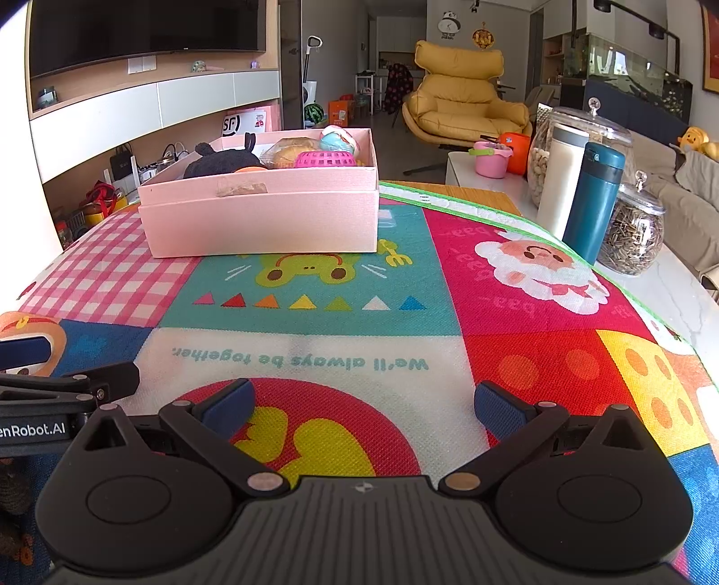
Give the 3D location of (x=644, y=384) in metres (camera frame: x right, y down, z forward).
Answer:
(0.172, 0.049, 0.148)

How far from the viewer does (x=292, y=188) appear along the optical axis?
225 mm

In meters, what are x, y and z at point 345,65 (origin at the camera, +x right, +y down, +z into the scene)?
(-0.270, -3.403, 3.930)

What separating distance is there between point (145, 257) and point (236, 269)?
0.11 meters

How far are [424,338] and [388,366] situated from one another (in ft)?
0.10

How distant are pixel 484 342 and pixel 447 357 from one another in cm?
2.6

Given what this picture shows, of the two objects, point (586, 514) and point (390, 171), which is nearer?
point (586, 514)

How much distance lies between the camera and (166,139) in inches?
53.72

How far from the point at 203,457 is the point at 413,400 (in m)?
0.11

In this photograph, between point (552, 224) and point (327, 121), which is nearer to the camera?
point (552, 224)

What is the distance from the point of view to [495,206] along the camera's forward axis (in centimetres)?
37.3

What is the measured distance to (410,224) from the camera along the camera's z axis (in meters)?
0.30

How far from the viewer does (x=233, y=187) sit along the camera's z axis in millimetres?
222

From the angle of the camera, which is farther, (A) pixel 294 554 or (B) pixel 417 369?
(B) pixel 417 369

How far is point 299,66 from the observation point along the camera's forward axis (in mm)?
2051

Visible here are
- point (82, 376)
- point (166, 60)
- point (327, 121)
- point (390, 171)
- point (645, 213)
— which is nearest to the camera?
point (82, 376)

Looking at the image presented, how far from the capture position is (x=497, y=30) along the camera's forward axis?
11.954 feet

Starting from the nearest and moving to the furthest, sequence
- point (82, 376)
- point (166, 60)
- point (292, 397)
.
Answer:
point (82, 376), point (292, 397), point (166, 60)

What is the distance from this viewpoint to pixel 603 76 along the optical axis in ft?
4.43

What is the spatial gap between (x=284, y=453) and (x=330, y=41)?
451.8 centimetres

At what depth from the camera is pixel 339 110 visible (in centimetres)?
373.8

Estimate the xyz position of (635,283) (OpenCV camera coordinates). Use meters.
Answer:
(0.493, -0.037, 0.461)

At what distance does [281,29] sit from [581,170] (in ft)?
7.41
